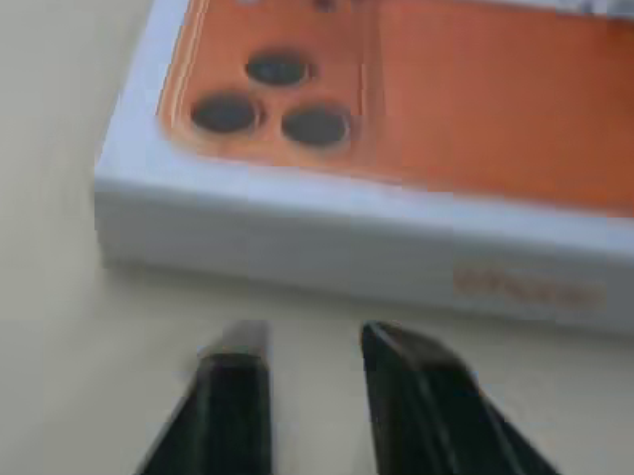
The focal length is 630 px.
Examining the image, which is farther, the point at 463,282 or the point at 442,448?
the point at 463,282

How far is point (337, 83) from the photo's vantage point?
136mm

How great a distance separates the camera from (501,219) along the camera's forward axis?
11.9cm

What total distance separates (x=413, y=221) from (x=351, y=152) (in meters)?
0.019

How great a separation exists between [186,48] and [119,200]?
0.041 meters

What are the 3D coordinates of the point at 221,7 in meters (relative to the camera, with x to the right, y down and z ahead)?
(-0.022, -0.052, 0.147)

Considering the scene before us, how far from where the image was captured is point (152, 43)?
0.137 m

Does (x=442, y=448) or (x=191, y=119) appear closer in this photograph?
(x=442, y=448)

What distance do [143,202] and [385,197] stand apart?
0.044 m

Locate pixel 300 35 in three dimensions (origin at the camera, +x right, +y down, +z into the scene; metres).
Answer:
(-0.004, -0.044, 0.144)

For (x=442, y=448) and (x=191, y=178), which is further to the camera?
(x=191, y=178)

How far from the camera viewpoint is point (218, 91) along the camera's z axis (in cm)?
13.0

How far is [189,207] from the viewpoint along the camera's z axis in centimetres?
11.6

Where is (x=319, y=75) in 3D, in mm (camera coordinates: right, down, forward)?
(0, -34, 137)

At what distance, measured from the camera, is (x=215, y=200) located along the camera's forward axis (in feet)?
0.377

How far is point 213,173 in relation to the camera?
11.7 centimetres

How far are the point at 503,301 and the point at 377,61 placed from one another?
0.058 metres

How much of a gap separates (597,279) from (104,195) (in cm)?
9.3

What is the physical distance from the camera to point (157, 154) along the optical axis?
0.119 metres

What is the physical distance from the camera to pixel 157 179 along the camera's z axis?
11.5 centimetres
